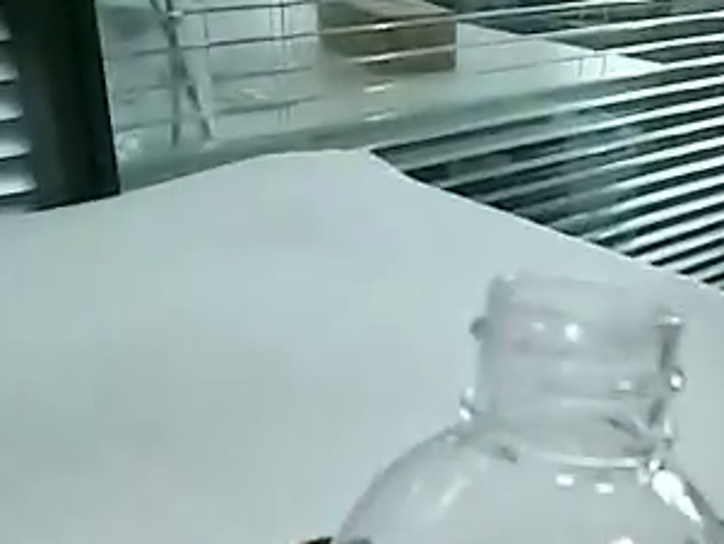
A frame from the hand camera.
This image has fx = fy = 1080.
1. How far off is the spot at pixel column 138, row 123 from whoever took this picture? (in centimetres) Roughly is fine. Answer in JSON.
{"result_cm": 83}
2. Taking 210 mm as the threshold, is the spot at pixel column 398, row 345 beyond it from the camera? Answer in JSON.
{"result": true}
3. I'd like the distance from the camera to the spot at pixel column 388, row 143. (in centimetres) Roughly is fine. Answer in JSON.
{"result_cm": 96}
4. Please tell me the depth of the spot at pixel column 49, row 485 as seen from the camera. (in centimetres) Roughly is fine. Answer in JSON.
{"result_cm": 42}
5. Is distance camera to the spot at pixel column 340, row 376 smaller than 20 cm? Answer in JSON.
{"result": false}
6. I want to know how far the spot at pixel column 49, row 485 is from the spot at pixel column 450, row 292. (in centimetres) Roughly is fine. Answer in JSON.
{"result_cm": 24}
